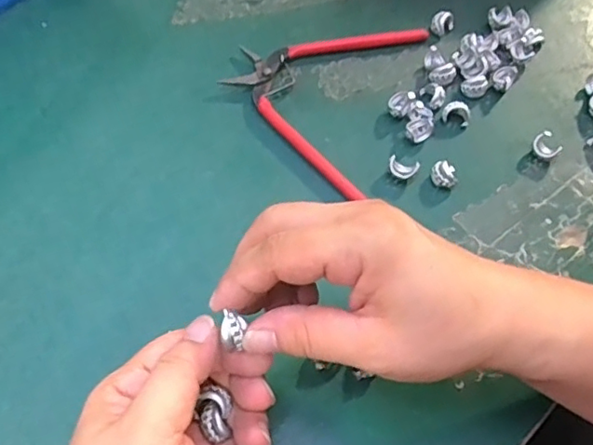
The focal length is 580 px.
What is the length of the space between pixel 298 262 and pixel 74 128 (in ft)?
0.737

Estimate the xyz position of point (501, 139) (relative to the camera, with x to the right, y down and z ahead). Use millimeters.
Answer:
(133, -54, 374)

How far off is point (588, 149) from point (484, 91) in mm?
76

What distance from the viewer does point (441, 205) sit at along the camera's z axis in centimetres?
35.0

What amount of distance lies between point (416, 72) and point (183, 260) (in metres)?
0.206

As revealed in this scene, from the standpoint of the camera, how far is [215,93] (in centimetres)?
38.6

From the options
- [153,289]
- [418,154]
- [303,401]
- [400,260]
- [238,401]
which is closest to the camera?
[400,260]

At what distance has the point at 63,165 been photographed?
0.359 meters

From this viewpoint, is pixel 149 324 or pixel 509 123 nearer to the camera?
pixel 149 324

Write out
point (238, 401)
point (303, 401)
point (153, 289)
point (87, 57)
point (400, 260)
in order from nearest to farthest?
point (400, 260)
point (238, 401)
point (303, 401)
point (153, 289)
point (87, 57)

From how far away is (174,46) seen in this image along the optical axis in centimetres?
40.8

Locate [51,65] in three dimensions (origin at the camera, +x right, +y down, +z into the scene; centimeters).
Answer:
(-16.9, -10.8, 39.8)

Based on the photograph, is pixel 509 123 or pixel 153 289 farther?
pixel 509 123

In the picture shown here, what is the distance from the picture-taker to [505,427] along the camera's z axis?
288 millimetres

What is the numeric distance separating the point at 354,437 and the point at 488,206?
15.9 cm

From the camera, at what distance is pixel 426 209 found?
348 millimetres

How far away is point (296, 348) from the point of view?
0.228 meters

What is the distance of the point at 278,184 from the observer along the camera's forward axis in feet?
1.166

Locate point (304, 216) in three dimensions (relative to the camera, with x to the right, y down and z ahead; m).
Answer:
(0.003, -0.002, 0.237)

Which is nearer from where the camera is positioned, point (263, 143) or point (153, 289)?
point (153, 289)

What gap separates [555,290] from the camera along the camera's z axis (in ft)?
0.768

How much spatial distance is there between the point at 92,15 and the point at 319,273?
0.309m

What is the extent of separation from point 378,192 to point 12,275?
0.713 feet
